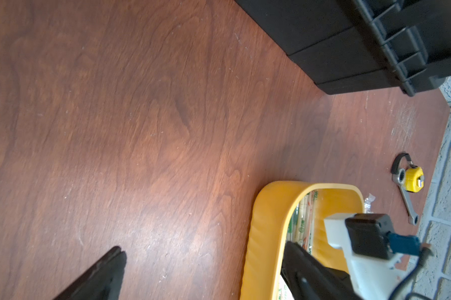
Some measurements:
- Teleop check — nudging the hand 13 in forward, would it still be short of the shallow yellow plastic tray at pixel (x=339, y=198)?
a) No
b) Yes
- a)
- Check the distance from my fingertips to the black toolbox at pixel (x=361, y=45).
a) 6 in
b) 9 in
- b)
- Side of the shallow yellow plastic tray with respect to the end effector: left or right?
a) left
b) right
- b)
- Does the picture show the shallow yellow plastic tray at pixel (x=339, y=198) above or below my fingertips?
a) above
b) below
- a)
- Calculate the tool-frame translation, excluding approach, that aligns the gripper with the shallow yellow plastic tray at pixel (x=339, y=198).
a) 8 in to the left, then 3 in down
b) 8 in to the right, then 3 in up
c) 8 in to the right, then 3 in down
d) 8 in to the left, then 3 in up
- c)
